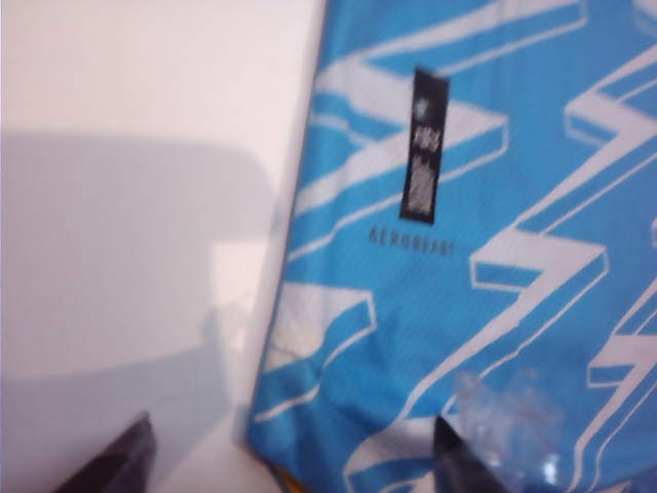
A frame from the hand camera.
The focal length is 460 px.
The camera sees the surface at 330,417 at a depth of 13.6 cm.
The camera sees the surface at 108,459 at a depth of 8.1 cm.
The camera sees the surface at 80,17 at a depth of 10.7 cm.
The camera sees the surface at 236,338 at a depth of 12.8 cm.
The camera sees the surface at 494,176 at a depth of 18.1 cm.
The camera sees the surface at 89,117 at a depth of 10.8 cm.
